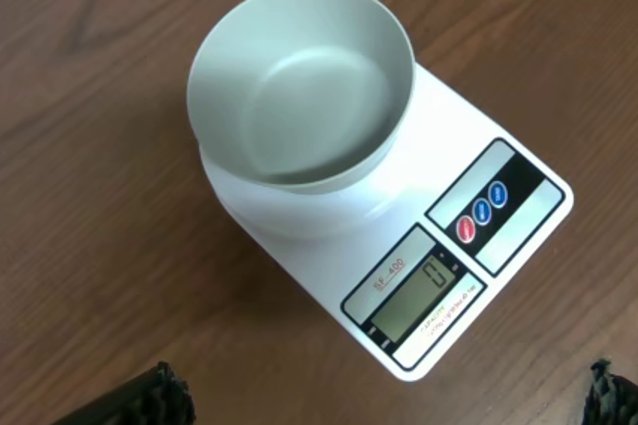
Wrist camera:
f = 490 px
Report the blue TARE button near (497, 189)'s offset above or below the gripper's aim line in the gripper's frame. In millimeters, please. down: 35 millimeters
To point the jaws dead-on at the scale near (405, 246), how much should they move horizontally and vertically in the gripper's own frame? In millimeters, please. right: 8 millimeters, then down: 63 millimeters
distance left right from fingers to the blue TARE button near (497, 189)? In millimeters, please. right: 64 millimeters
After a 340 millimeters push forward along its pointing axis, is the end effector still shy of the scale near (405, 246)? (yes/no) no
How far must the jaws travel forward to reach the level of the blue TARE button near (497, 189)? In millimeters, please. 202 millimeters
